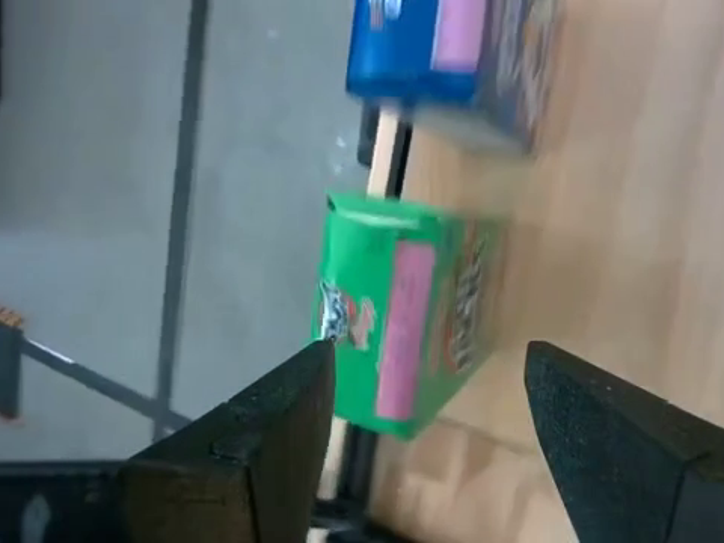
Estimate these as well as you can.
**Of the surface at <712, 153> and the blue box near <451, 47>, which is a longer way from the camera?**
surface at <712, 153>

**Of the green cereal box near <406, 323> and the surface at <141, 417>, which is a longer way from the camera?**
surface at <141, 417>

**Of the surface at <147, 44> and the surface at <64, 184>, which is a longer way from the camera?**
surface at <64, 184>

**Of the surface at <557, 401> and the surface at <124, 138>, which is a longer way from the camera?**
surface at <124, 138>

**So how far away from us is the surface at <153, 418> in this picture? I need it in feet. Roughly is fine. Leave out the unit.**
6

